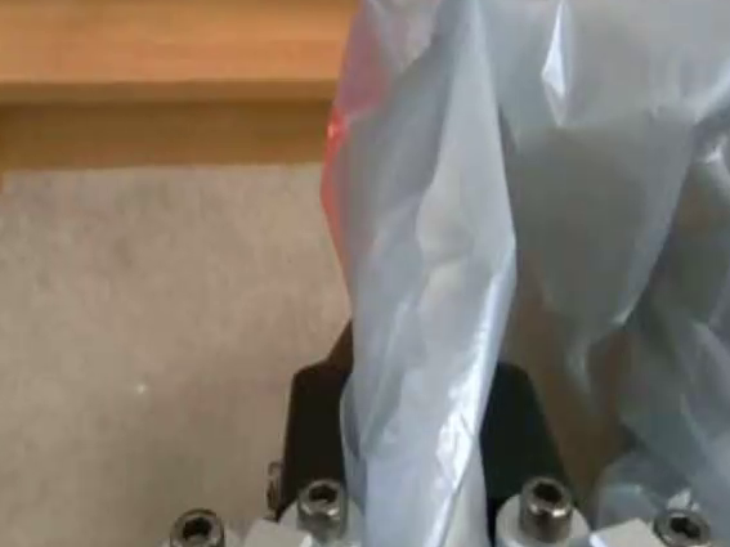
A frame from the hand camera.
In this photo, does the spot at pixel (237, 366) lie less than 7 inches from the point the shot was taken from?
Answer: Nope
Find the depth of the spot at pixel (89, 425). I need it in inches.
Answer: Looks like 14.2 inches.
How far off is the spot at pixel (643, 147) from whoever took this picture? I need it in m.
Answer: About 0.129 metres from the camera.
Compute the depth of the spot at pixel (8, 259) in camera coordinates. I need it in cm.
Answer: 40.9 centimetres.
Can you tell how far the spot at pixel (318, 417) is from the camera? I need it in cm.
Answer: 12.2 centimetres from the camera.
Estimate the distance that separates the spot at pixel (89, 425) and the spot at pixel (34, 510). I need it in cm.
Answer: They're about 4.6 centimetres apart.
